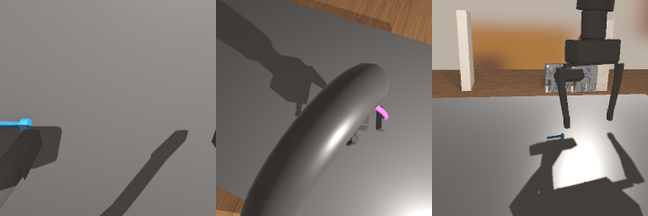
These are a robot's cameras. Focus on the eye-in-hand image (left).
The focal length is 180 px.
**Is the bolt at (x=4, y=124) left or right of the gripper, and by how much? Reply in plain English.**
Laterally, the bolt at (x=4, y=124) lies away from the gripper tips by 7.8 centimeters to the left.

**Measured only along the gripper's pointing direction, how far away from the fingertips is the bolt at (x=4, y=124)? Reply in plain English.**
Projected onto the approach axis, the distance from the fingertips to the bolt at (x=4, y=124) comes to 1.3 centimeters.

